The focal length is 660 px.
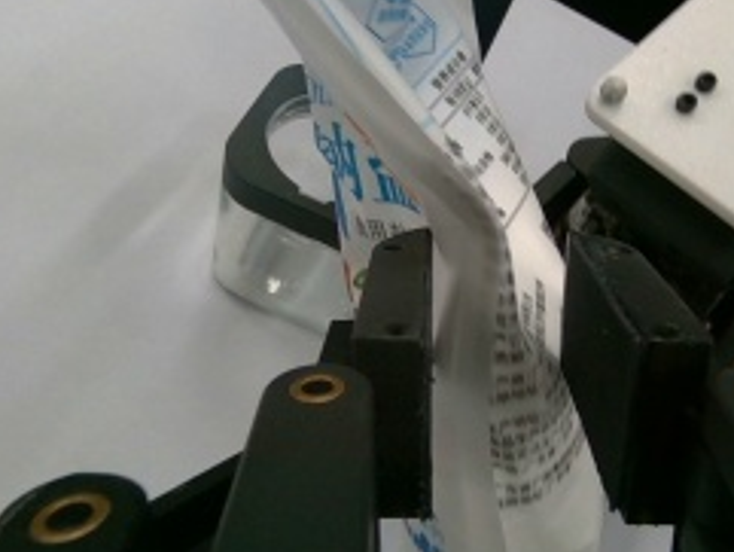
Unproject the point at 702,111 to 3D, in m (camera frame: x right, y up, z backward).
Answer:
(0.069, 0.034, -0.130)

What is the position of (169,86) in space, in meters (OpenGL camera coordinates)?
(-0.103, 0.100, -0.361)

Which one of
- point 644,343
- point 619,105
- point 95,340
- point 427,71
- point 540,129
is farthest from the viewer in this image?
point 540,129

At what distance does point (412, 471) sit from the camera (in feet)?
0.25

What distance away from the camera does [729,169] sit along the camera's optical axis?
12.6 cm

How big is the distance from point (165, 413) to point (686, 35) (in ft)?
0.73

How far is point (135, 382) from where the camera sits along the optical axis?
27.0 centimetres

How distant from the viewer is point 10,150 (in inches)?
12.45

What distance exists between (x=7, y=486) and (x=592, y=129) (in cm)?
37.7

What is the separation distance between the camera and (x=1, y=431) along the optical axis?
0.25 metres

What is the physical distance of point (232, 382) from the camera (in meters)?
0.28

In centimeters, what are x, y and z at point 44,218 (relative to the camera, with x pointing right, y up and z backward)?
(-13.8, 2.5, -30.1)

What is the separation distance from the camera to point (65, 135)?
1.075 ft

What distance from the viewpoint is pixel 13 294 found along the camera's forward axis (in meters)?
0.28

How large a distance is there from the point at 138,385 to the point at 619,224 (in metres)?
0.20

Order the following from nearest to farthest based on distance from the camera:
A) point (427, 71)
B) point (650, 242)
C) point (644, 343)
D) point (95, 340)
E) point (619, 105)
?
point (644, 343) → point (427, 71) → point (619, 105) → point (650, 242) → point (95, 340)

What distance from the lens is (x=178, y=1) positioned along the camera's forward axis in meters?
0.40

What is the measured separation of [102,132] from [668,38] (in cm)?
27.6

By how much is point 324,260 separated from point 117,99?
16.4 cm

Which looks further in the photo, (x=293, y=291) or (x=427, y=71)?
(x=293, y=291)

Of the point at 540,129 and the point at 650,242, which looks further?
the point at 540,129

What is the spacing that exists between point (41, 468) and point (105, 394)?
0.108 feet
